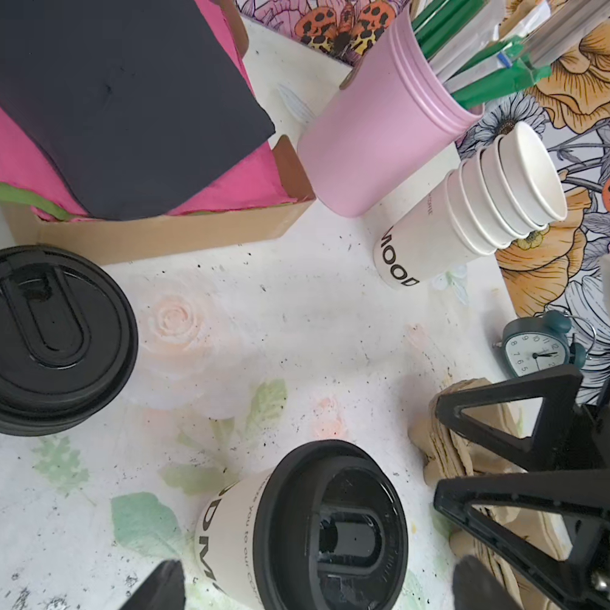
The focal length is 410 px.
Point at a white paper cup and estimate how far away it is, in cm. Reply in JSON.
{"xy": [532, 175], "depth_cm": 33.6}
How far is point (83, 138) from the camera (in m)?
0.23
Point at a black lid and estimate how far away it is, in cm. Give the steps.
Position in the image: (34, 327)
Edge pixels: (27, 246), (40, 434)
Size in the image = sqrt((40 - 27)^2 + (434 - 246)^2) = 188 px
True size ≈ 8.6 cm
Depth = focal length * true size / size in the image = 410 * 8.6 / 188 = 18.8 cm
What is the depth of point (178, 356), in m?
0.28
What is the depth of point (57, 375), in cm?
19.5
